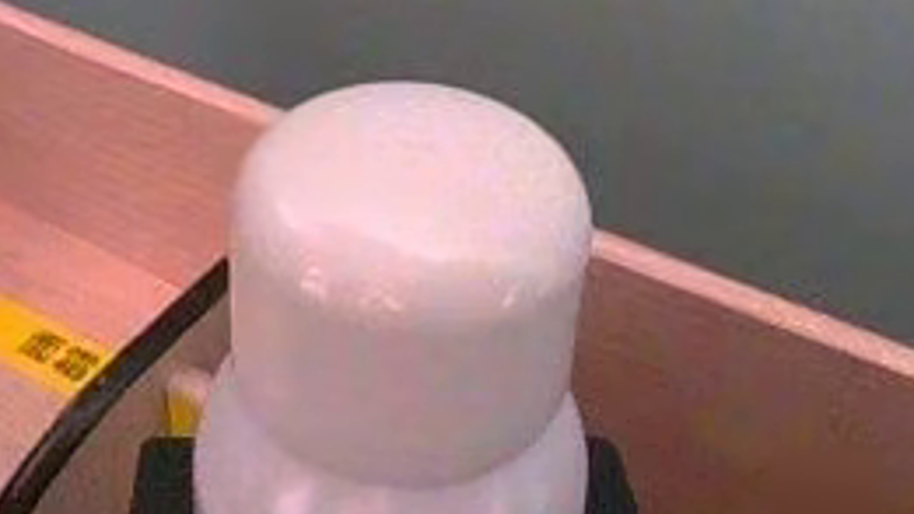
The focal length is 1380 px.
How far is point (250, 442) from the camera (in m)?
0.135
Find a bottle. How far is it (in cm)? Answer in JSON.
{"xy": [386, 459], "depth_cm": 12.6}
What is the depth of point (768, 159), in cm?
31.3
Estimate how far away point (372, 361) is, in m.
0.120
